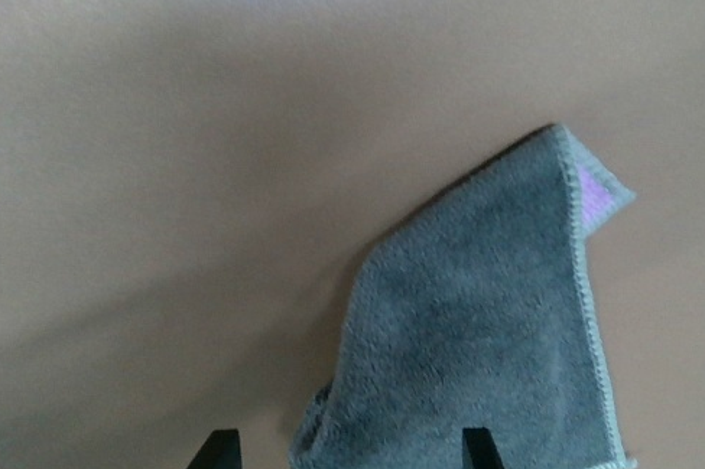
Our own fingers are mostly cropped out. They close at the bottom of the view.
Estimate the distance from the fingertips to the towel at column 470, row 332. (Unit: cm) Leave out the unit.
7.0
